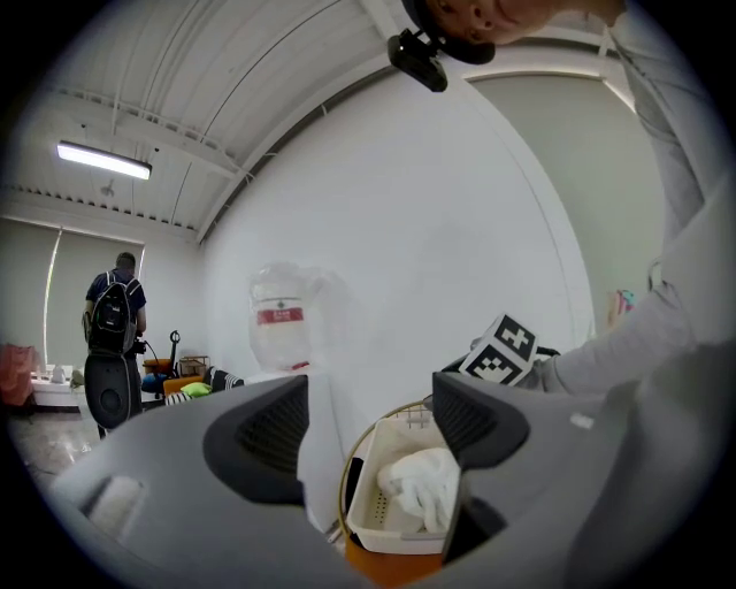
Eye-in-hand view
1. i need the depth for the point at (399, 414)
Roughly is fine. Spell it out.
fifty-one centimetres
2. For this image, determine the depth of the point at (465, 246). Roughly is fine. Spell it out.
fifty-two centimetres
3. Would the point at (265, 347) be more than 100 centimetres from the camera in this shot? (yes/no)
no
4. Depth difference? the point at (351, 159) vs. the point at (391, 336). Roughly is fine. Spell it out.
twenty centimetres
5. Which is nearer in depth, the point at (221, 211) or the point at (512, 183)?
the point at (512, 183)
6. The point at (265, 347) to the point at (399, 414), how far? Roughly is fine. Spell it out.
fifty-six centimetres
